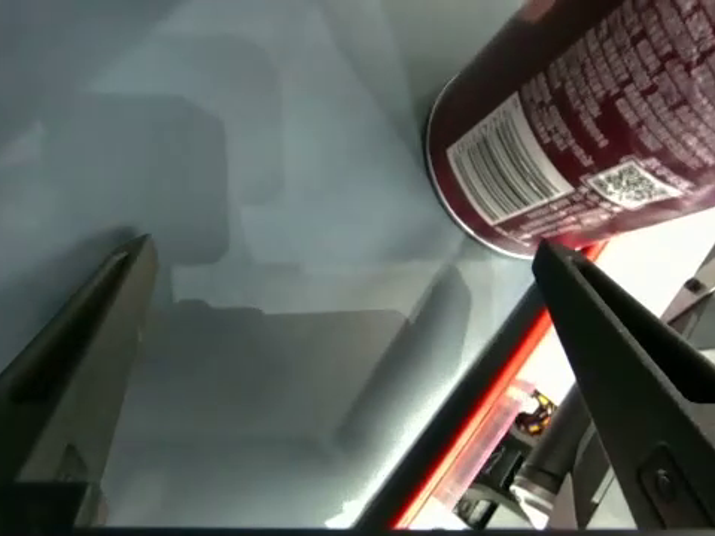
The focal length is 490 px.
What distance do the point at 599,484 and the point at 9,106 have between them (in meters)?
0.376

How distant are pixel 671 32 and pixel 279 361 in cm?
10.8

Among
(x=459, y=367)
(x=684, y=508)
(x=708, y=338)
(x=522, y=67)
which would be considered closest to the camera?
(x=684, y=508)

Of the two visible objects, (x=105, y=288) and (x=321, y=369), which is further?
(x=321, y=369)

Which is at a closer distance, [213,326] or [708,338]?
[213,326]

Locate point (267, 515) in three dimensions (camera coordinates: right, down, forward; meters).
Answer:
(-0.024, 0.065, 0.125)

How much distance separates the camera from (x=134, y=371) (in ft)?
0.405

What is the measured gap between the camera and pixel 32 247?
122 millimetres

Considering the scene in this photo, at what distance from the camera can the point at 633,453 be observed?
0.093 meters

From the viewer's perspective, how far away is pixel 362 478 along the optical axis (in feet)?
0.437

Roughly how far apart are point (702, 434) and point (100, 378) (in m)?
0.101

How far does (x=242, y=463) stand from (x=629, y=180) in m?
0.113

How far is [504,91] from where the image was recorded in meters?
0.121

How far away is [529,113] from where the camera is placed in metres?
0.115

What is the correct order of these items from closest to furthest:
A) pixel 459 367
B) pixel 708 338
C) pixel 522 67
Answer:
pixel 522 67 < pixel 459 367 < pixel 708 338

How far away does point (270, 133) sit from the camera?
0.472ft

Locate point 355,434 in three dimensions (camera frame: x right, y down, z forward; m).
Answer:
(-0.001, 0.046, 0.135)

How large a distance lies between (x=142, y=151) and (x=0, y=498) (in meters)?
0.099

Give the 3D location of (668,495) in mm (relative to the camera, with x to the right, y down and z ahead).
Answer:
(51, 37, 84)

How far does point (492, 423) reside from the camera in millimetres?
147

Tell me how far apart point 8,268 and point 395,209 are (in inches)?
4.26

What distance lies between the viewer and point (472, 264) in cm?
15.2

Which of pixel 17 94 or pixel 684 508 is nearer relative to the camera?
pixel 684 508
